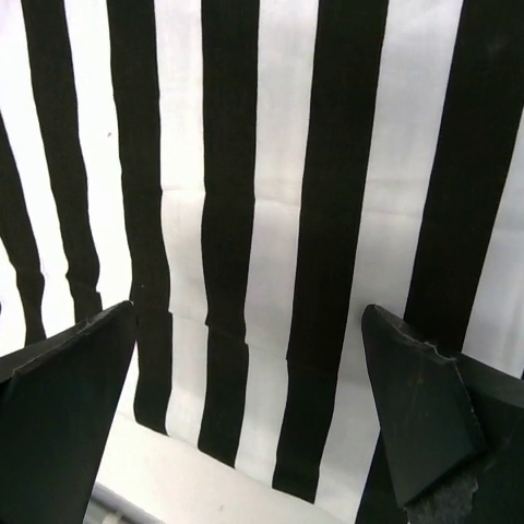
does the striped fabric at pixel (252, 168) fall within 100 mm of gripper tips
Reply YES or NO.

YES

